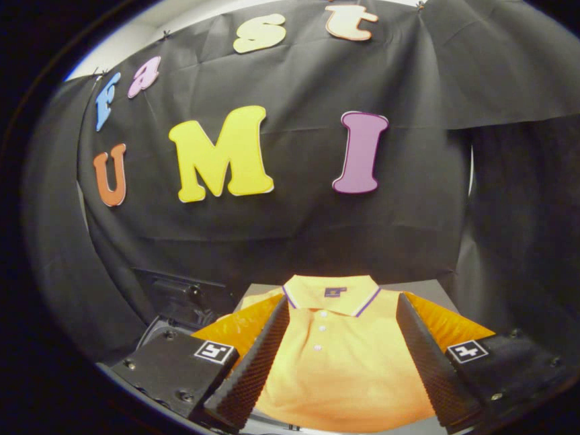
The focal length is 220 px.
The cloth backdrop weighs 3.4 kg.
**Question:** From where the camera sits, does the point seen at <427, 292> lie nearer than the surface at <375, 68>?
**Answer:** yes

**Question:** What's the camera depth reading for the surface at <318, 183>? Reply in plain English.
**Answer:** That's 64.9cm.

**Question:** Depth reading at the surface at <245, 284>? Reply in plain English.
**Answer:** The depth is 85.0cm.

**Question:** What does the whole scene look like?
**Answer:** A yellow-orange polo shirt lies on a flat surface between the two jaws of a gripper. Behind it hangs a black cloth backdrop decorated with large colourful letters. The view is rounded and dark at the edges, as if through a fisheye lens.

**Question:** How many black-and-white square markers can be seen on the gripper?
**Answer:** There are two black-and-white square markers.

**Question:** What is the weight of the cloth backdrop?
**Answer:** The cloth backdrop weighs 3.4 kg.

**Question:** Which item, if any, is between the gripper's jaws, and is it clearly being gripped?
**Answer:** A collared shirt appears between the open jaws, but it isn't clearly being gripped.

